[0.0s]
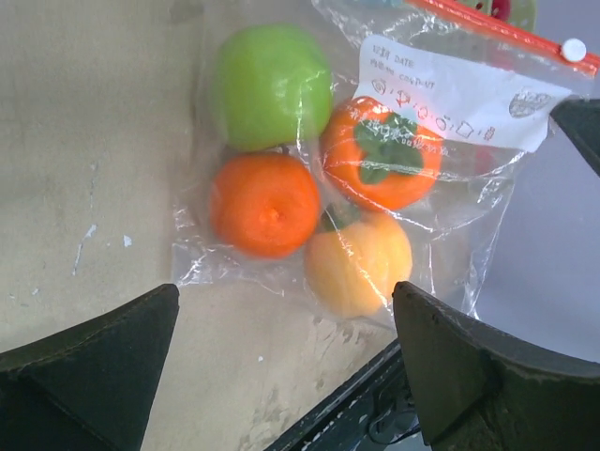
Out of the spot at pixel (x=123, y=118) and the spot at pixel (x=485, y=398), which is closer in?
the spot at pixel (x=485, y=398)
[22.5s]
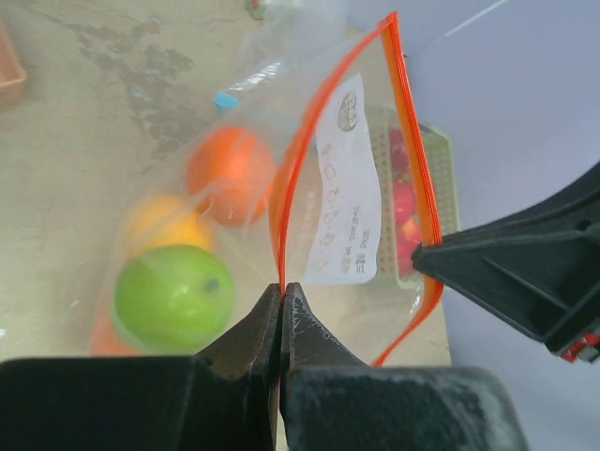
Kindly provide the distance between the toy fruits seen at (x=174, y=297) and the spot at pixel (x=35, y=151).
~226 millimetres
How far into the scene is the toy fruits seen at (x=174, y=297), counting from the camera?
~224 millimetres
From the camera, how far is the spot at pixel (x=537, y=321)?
~199 millimetres
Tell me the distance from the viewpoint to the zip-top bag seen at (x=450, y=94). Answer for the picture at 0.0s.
~235 millimetres
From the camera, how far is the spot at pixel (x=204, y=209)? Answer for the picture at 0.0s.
~265 millimetres
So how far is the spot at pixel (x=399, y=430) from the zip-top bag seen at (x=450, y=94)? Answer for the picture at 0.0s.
~492 millimetres
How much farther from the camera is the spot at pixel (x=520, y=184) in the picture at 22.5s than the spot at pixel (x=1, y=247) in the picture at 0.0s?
495 millimetres
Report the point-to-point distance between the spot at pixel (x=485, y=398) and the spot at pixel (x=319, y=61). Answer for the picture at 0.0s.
~186 millimetres
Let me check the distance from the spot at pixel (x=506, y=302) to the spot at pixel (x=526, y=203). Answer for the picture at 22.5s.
~560 millimetres
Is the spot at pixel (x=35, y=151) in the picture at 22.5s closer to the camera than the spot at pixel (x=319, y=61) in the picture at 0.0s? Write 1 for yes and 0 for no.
0
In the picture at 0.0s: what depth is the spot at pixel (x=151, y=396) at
~121 millimetres
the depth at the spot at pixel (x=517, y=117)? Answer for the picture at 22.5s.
~681 millimetres
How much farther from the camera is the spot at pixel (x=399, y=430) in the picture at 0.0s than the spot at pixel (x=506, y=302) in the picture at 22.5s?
334 millimetres
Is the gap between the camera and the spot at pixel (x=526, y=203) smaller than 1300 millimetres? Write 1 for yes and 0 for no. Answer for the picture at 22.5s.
1
